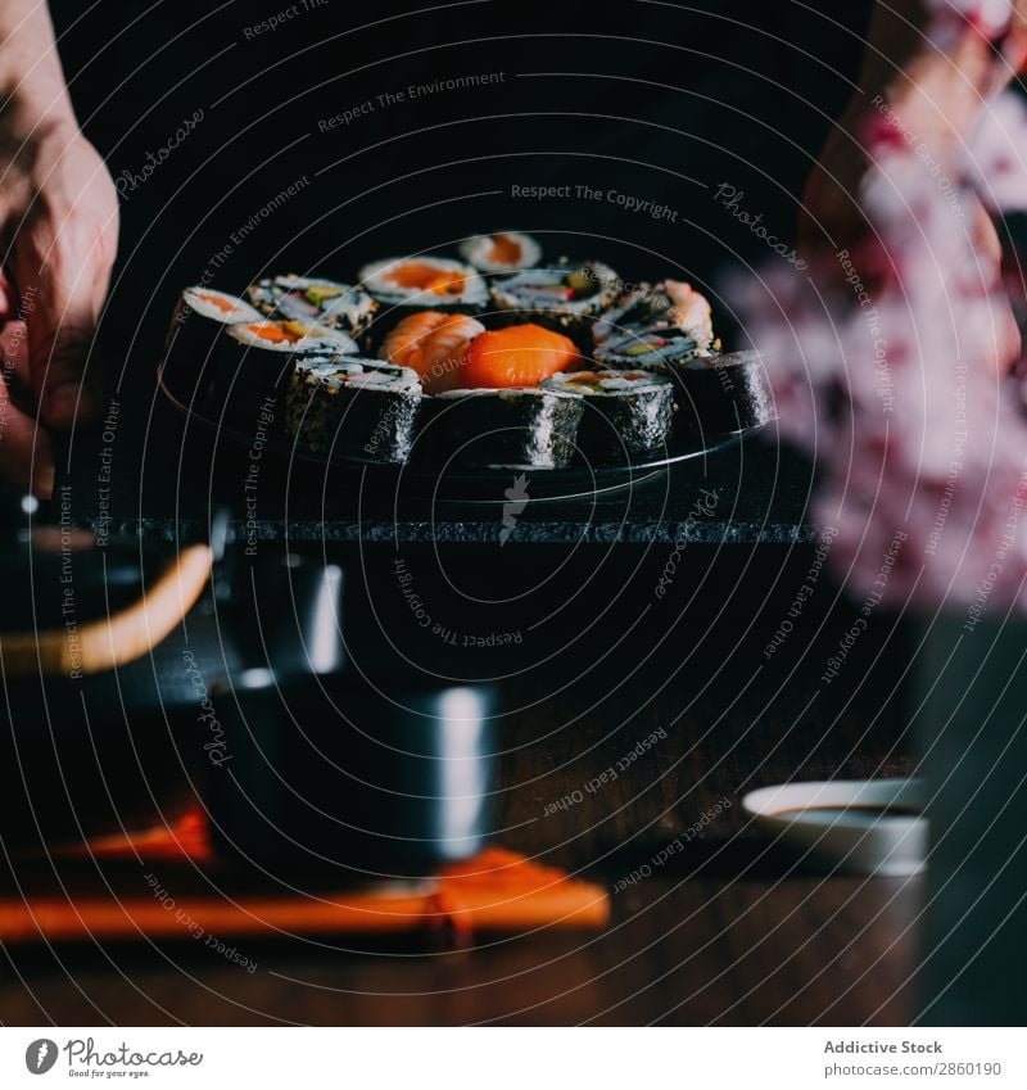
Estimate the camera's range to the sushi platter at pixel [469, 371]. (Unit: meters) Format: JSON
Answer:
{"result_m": 0.607}
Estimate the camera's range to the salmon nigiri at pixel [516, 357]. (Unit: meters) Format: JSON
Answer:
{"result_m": 0.617}
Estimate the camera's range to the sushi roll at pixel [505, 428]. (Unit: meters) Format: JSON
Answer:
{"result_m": 0.565}
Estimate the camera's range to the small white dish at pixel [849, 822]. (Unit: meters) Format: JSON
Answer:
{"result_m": 0.538}
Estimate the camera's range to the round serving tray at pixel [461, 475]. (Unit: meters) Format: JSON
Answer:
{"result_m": 0.560}
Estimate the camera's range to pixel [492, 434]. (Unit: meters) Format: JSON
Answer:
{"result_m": 0.566}
